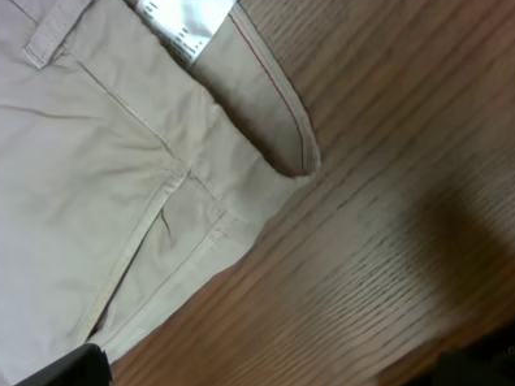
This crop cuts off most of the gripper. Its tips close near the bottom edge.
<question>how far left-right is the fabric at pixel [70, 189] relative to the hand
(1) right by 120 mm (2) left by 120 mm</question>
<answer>2</answer>
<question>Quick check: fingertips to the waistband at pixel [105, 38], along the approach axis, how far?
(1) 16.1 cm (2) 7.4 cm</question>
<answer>1</answer>
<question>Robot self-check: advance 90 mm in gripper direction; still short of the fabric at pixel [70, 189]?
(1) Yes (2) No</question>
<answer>1</answer>
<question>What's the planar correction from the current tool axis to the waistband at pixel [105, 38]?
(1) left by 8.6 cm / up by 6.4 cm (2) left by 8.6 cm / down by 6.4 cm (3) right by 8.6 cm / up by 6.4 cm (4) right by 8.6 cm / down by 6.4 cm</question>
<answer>1</answer>
